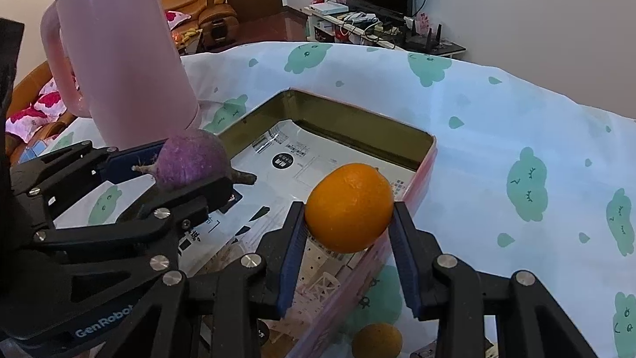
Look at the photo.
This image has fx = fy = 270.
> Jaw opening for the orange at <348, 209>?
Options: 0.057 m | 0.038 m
0.038 m
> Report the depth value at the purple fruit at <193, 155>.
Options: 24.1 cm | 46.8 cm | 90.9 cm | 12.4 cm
12.4 cm
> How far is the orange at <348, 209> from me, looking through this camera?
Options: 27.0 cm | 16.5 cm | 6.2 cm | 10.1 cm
10.1 cm
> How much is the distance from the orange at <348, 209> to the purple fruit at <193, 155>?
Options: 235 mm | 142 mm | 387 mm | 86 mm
86 mm
